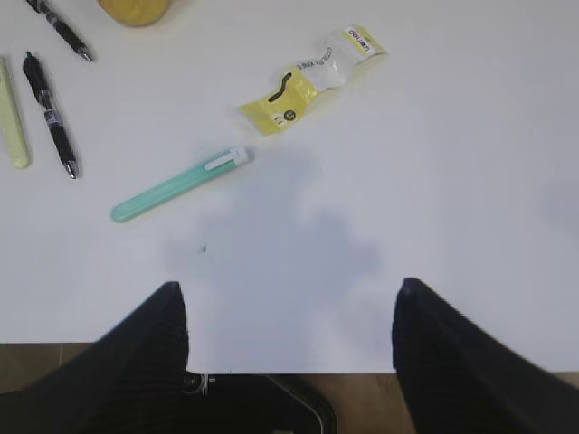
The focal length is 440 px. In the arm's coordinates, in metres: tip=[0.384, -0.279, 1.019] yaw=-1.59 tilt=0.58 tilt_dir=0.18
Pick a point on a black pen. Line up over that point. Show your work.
Black pen: pixel (33, 70)
Going straight down, the gripper lands at: (318, 273)
Gap right in the image ≈ -0.269 m
Gap up in the image ≈ 0.193 m
Image right, in the arm's axes = (cos(yaw), sin(yaw)) = (cos(-1.59), sin(-1.59)) = (-0.019, -1.000)
Image up, in the arm's axes = (-sin(yaw), cos(yaw)) = (1.000, -0.019)
Move = gap right × image right + gap up × image up = -0.269 × (-0.019, -1.000) + 0.193 × (1.000, -0.019) = (0.198, 0.265) m
New position = tip + move = (0.384, -0.279) + (0.198, 0.265) = (0.582, -0.014) m
Length of the move = √(0.198² + 0.265²) = 0.331 m
Already lined up (within 0.02 m)? 0.331 ≥ 0.02, so no
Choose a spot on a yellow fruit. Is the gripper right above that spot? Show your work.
Yellow fruit: pixel (149, 14)
Going straight down, the gripper lands at: (318, 273)
Gap right in the image ≈ -0.154 m
Gap up in the image ≈ 0.240 m
Image right, in the arm's axes = (cos(yaw), sin(yaw)) = (cos(-1.59), sin(-1.59)) = (-0.019, -1.000)
Image up, in the arm's axes = (-sin(yaw), cos(yaw)) = (1.000, -0.019)
Move = gap right × image right + gap up × image up = -0.154 × (-0.019, -1.000) + 0.240 × (1.000, -0.019) = (0.243, 0.149) m
New position = tip + move = (0.384, -0.279) + (0.243, 0.149) = (0.627, -0.130) m
Length of the move = √(0.243² + 0.149²) = 0.285 m
Lined up (within 0.02 m)? 0.285 ≥ 0.02, so no
